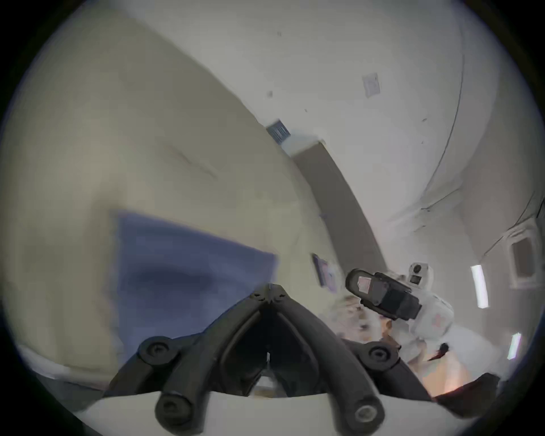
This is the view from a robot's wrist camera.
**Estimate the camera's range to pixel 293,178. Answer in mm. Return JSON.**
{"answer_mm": 989}

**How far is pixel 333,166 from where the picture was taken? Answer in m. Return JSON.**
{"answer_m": 1.164}

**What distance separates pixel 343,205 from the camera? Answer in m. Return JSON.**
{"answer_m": 1.024}

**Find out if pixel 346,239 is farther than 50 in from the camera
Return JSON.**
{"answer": false}

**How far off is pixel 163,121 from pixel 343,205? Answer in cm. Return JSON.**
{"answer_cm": 105.9}

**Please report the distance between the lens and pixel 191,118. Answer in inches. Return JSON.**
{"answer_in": 13.6}

